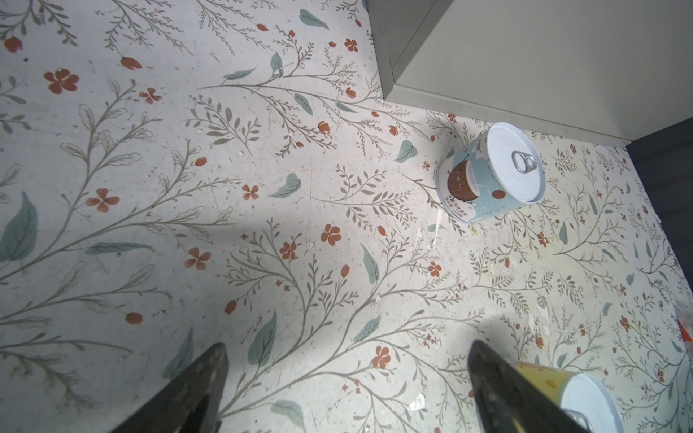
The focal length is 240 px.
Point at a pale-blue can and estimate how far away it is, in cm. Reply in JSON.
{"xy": [491, 172], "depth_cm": 20.3}
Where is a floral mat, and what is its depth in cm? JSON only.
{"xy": [188, 169], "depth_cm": 16.9}
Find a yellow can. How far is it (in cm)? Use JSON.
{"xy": [562, 397], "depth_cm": 16.4}
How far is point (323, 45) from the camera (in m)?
0.249
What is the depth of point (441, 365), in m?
0.203
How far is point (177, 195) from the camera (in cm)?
16.2
